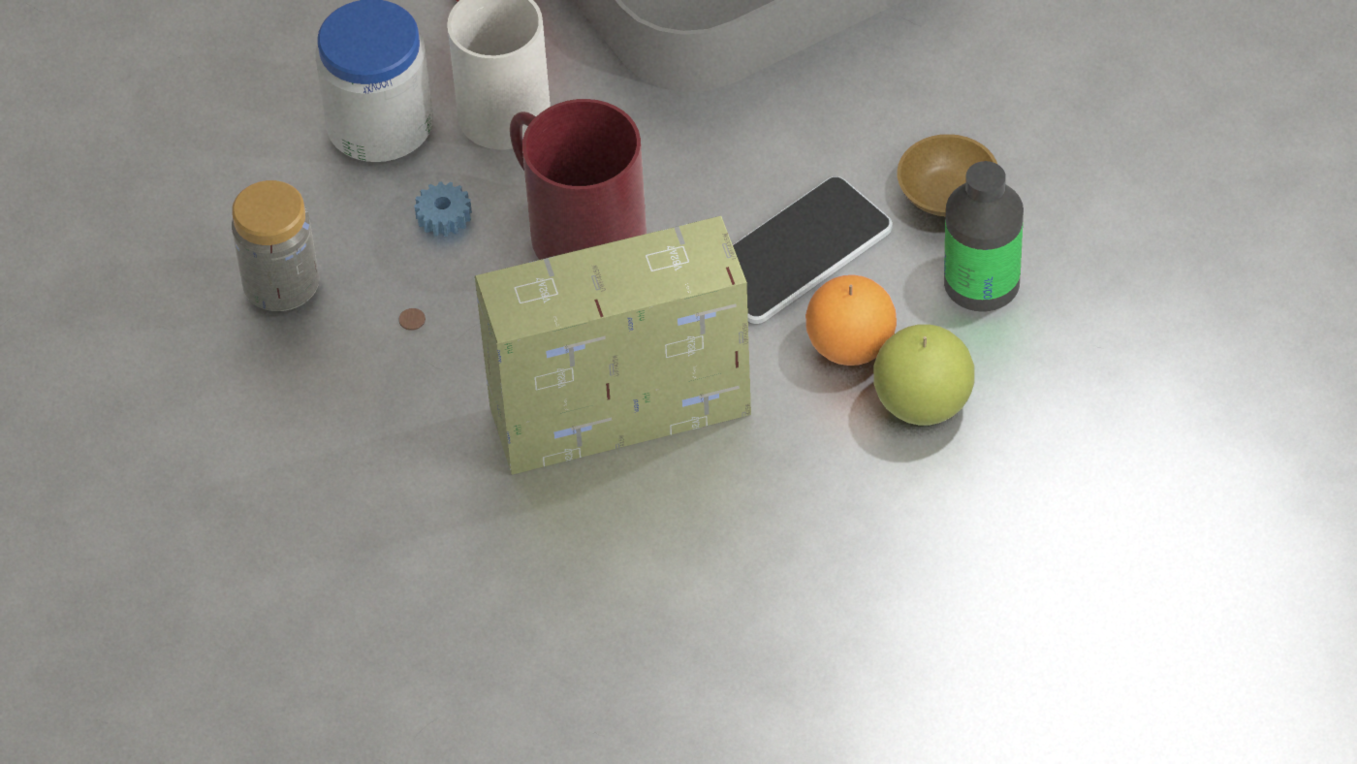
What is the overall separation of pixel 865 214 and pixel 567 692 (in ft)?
1.610

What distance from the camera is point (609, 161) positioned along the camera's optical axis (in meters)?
3.306

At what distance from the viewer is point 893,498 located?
3.155m

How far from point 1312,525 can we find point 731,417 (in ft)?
1.456

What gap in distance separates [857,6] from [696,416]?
0.429 metres

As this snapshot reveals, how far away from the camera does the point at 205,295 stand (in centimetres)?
329.5

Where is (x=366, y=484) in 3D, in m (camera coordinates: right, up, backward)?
(-0.235, -0.077, -3.180)

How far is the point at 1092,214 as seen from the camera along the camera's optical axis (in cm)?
331.3

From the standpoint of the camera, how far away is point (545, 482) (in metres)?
3.175

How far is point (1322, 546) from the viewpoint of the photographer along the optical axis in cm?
311.6

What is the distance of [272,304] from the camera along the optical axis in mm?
3269

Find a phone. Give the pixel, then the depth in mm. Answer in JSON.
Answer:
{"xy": [806, 244], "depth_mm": 3294}

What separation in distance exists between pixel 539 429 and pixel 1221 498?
20.13 inches

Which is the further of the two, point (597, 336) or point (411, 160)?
point (411, 160)

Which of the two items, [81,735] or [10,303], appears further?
[10,303]

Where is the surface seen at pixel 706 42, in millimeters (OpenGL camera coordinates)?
(22, 270, -3358)

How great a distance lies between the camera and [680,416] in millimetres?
3182

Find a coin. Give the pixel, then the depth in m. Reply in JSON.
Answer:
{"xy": [412, 319], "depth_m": 3.271}

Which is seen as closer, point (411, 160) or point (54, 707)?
point (54, 707)
